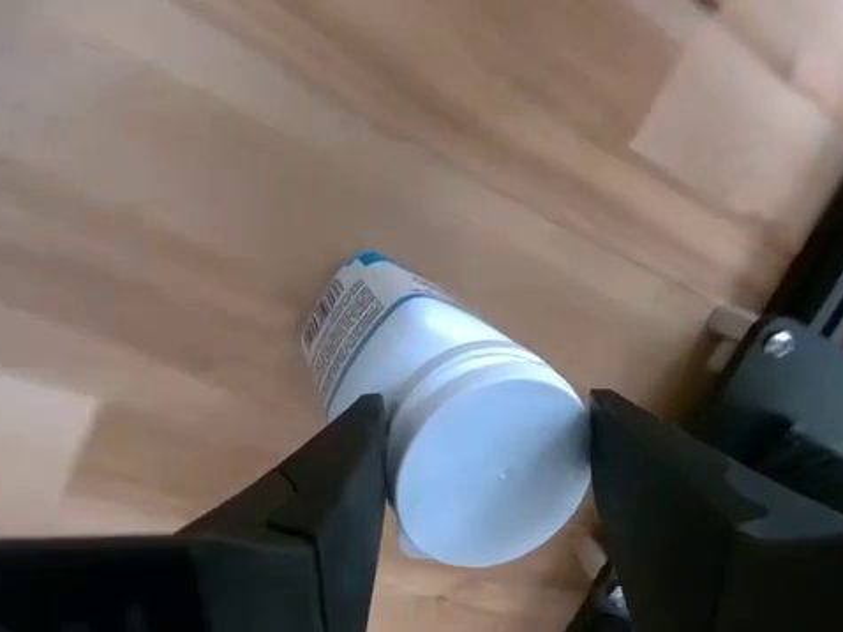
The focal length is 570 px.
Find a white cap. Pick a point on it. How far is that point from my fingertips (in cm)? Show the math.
Where the fingertips would meet: pixel (492, 415), depth ≈ 10.9 cm
White cap: pixel (489, 429), depth ≈ 9.8 cm
Ahead = object depth − fingertip depth = 9.8 − 10.9 = -1.1 cm
Right of the fingertips ≈ -0.2 cm
Down from the fingertips ≈ 0.1 cm
Straight-line distance = √(ahead² + right² + down²) = √((-1.1)² + (-0.2)² + 0.1²) = 1.1 cm
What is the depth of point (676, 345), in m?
0.214
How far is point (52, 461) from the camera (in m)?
0.158
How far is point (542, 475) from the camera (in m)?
0.103
